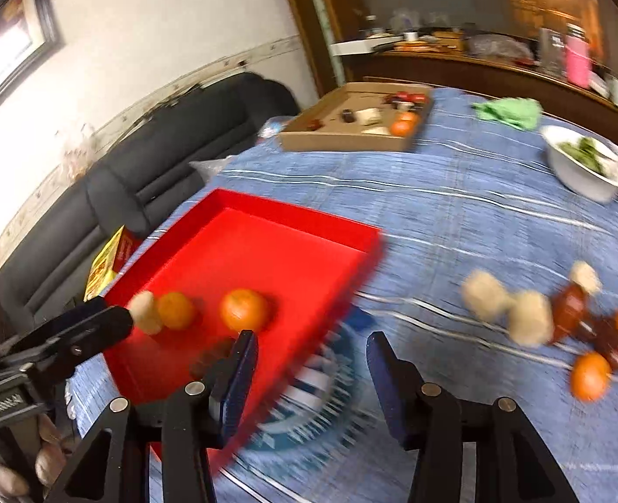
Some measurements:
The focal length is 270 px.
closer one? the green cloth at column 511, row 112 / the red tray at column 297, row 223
The red tray.

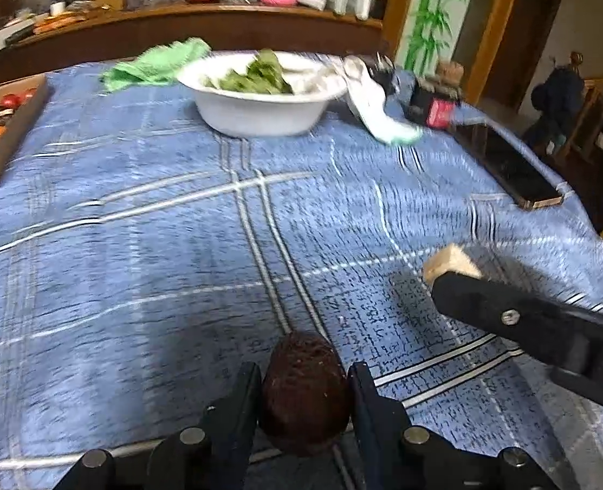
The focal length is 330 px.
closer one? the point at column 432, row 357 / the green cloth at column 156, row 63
The point at column 432, row 357.

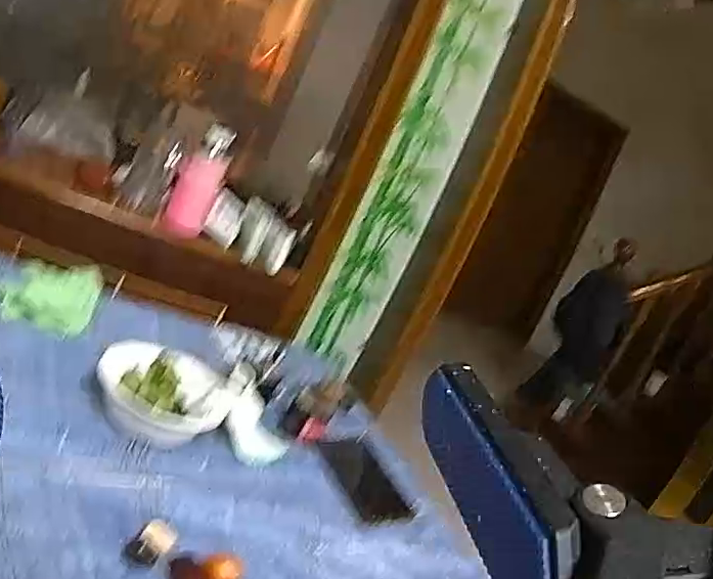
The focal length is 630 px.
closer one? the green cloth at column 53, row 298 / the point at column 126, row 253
The green cloth at column 53, row 298.

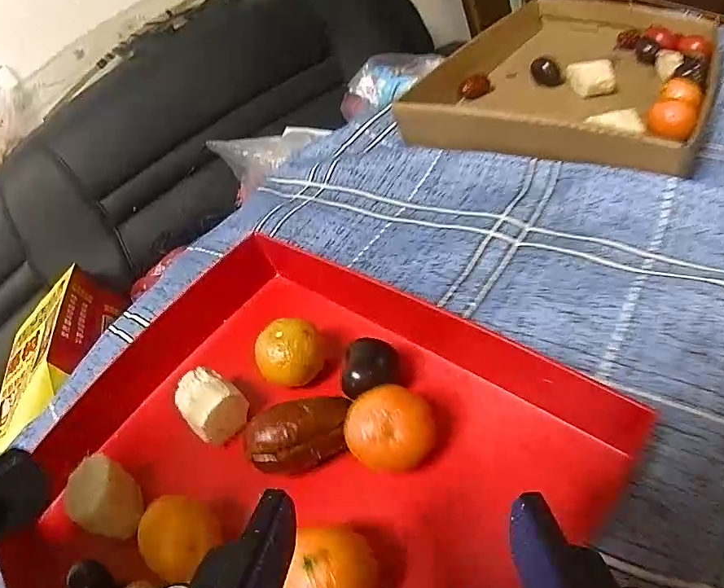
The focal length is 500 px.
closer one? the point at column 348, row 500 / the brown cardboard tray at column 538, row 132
The point at column 348, row 500.

